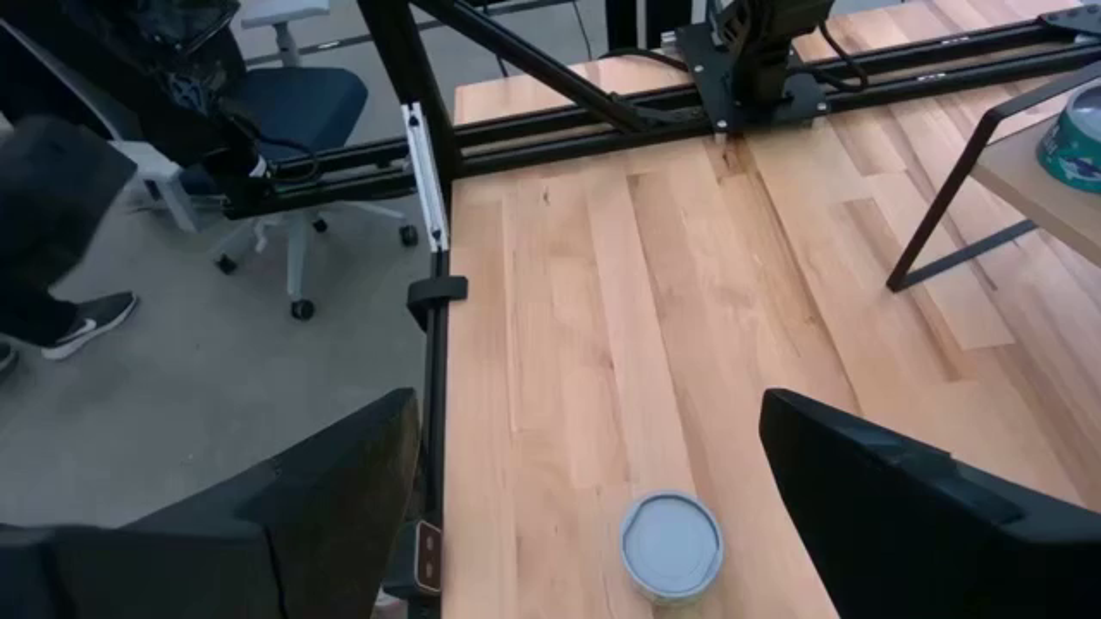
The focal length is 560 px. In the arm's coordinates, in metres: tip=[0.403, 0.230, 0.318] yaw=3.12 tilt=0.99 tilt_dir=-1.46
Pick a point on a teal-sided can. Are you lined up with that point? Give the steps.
Teal-sided can: pixel (1069, 148)
Going straight down, the gripper lands: below the picture
Offset right in the picture ≈ 0.275 m
Offset up in the picture ≈ 0.228 m
Picture right, in the arm's axes = (cos(yaw), sin(yaw)) = (cos(3.12), sin(3.12)) = (-1.000, 0.022)
Picture up, in the arm's axes = (-sin(yaw), cos(yaw)) = (-0.022, -1.000)
Move = offset right × picture right + offset up × picture up = 0.275 × (-1.000, 0.022) + 0.228 × (-0.022, -1.000) = (-0.280, -0.222) m
Goal = tip + move = (0.403, 0.230) + (-0.280, -0.222) = (0.123, 0.008) m
Length of the move = √((-0.280)² + (-0.222)²) = 0.357 m
Lined up (within 0.02 m)? 0.357 ≥ 0.02, so no
